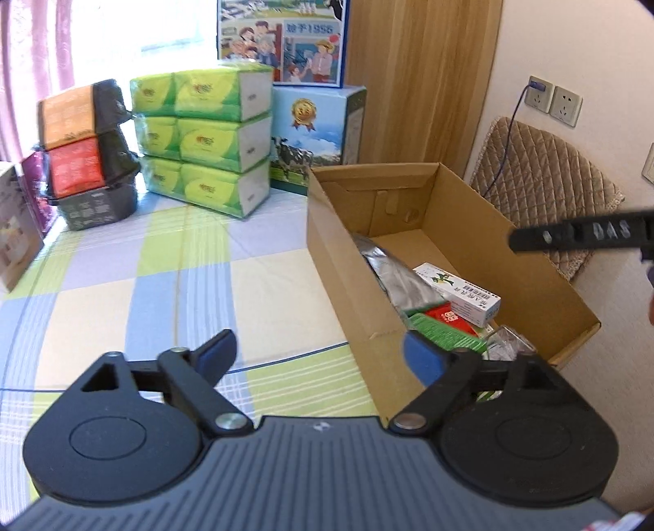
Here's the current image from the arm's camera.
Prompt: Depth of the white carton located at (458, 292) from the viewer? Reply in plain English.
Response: About 33.9 centimeters.

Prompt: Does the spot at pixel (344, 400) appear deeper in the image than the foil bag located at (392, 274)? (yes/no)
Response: No

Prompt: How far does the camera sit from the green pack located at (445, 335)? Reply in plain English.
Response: The camera is 25.4 centimeters from the green pack located at (445, 335).

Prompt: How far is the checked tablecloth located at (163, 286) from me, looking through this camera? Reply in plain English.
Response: Estimated at 38.3 centimeters.

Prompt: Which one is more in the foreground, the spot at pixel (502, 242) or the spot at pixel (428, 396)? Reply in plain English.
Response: Pretty sure it's the spot at pixel (428, 396).

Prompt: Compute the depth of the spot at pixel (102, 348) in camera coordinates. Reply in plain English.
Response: Roughly 29.5 centimeters from the viewpoint.

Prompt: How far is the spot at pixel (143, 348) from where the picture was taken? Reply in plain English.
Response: I'd estimate 30.8 centimeters.

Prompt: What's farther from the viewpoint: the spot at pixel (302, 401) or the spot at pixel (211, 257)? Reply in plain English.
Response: The spot at pixel (211, 257) is farther.

